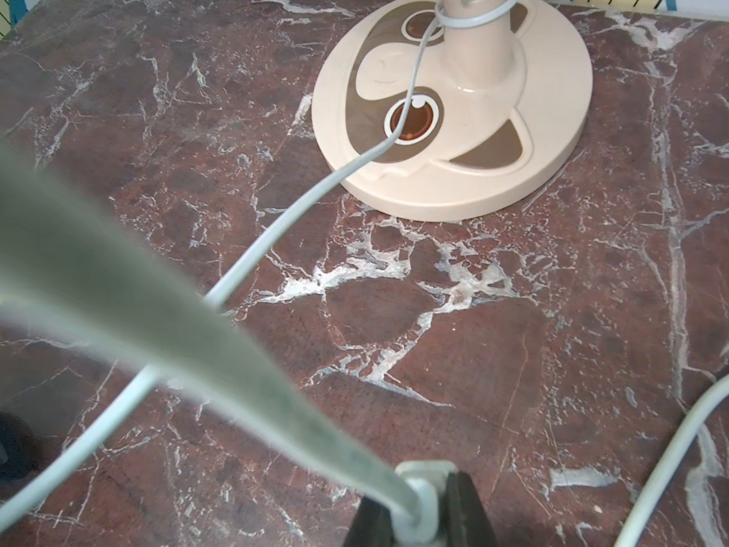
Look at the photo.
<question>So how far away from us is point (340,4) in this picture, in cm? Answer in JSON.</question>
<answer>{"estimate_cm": 39.4}</answer>
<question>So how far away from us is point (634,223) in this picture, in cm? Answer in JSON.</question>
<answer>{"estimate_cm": 22.2}</answer>
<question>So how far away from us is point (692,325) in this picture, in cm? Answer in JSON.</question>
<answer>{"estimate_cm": 19.1}</answer>
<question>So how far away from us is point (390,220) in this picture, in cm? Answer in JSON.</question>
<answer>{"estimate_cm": 27.8}</answer>
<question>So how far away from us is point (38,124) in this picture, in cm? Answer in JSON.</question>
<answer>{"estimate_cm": 44.6}</answer>
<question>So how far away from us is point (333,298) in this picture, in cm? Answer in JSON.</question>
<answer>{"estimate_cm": 26.6}</answer>
